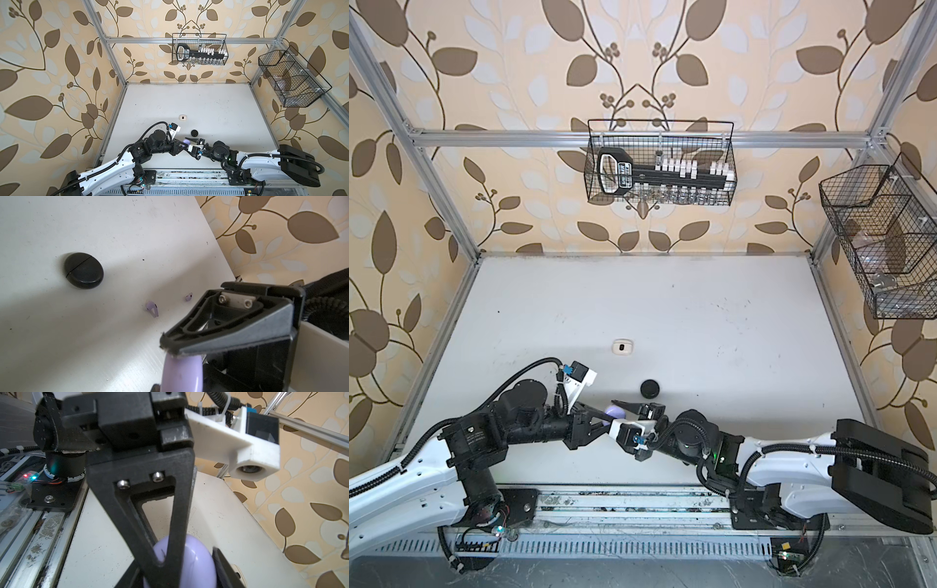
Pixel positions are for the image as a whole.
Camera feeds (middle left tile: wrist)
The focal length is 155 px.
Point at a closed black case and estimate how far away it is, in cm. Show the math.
Position in the image: (83, 270)
Edges: (83, 252), (83, 289)
Size in the image = 289 - 252 = 37 px
True size ≈ 4.9 cm
Distance = focal length × true size / size in the image = 155 × 4.9 / 37 = 20.5 cm
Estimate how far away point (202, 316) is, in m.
0.108
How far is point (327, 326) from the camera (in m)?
0.144
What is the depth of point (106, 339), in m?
0.225
